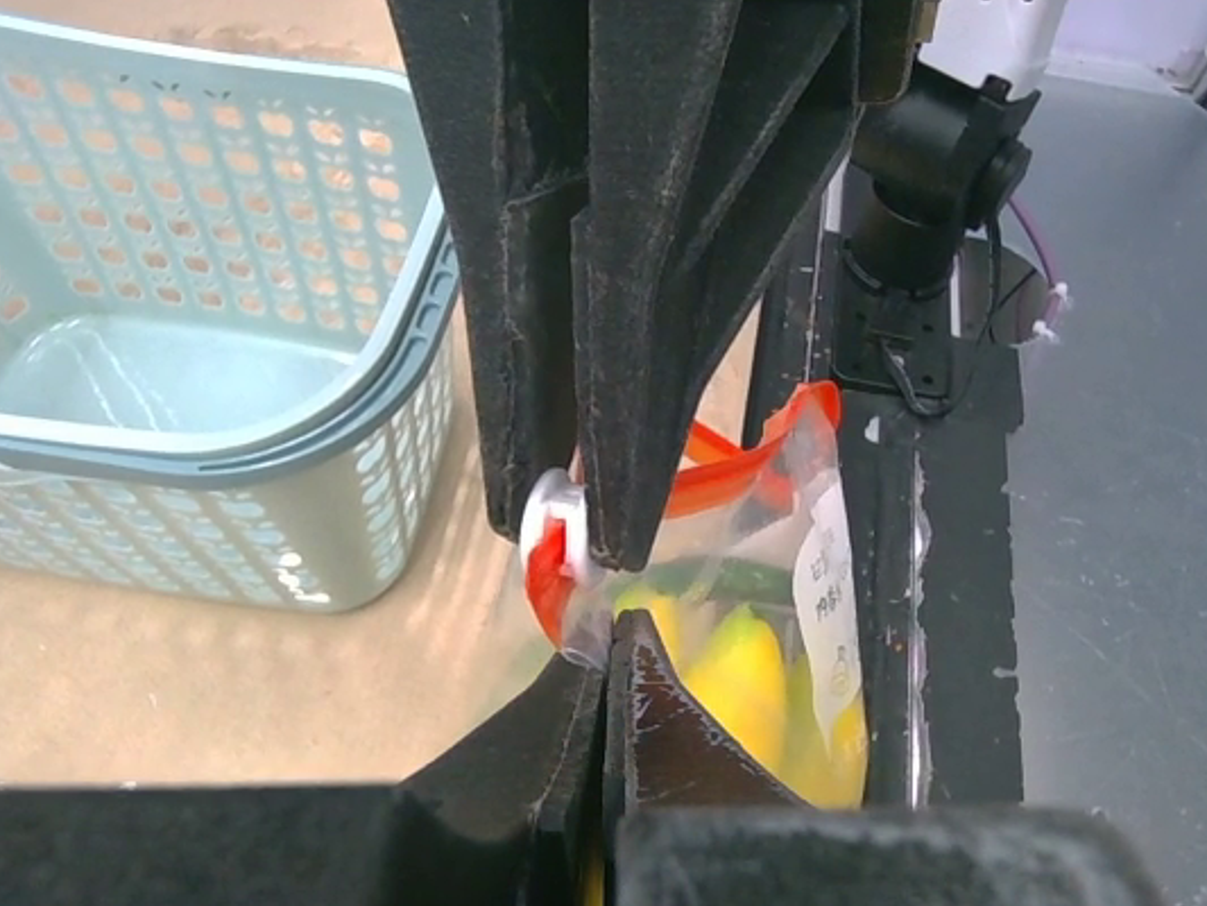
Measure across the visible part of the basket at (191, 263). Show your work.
Physical size ≈ 22.3 cm
Edge pixels: (139, 585), (209, 53)
Size in pixels = sqrt((209 - 139)^2 + (585 - 53)^2) = 537 px
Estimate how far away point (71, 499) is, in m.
0.306
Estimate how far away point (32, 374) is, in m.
0.457
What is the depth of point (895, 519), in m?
0.459
